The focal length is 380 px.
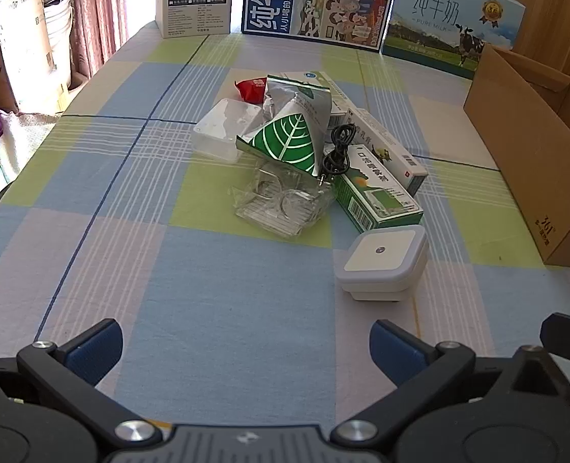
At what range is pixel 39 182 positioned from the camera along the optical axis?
339 millimetres

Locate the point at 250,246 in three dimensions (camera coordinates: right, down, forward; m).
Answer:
(-0.029, 0.012, 0.323)

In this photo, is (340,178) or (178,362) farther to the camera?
(340,178)

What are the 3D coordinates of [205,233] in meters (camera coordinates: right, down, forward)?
(-0.069, 0.002, 0.326)

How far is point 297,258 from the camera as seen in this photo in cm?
32.1

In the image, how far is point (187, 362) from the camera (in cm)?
24.3

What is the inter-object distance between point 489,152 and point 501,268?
0.753 feet

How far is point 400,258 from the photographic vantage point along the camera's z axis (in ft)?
0.867

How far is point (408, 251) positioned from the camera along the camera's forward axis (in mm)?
267

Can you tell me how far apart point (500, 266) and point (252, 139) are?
0.281 meters

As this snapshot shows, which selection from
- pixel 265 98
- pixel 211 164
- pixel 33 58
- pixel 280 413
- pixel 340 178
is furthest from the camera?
pixel 33 58

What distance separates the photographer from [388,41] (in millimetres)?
668

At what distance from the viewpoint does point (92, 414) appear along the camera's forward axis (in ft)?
0.196

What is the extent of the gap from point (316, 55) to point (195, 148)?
359 mm

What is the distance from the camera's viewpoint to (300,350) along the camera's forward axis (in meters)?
0.263

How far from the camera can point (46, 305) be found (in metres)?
0.250

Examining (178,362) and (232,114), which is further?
(232,114)

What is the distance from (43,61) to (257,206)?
1.296m

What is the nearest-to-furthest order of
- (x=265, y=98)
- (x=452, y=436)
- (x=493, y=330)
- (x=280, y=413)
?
(x=452, y=436)
(x=280, y=413)
(x=493, y=330)
(x=265, y=98)

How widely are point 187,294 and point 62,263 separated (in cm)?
11.4

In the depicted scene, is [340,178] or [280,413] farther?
[340,178]

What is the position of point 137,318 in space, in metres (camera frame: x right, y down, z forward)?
(-0.108, 0.065, 0.259)

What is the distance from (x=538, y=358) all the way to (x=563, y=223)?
0.349 meters
